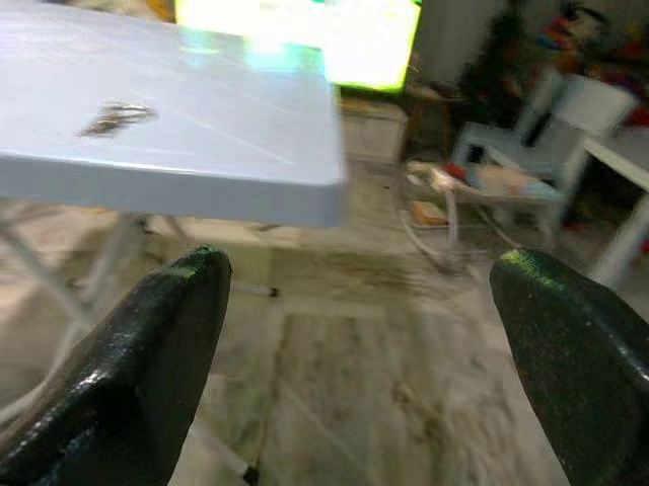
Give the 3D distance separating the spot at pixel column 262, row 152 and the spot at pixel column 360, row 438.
~73.8 centimetres

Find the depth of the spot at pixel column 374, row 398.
~95.6 centimetres

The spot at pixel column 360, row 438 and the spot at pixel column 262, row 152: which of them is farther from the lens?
the spot at pixel column 360, row 438

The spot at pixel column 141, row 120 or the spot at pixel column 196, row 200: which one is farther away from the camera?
the spot at pixel column 141, row 120

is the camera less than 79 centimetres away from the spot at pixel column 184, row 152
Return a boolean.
true

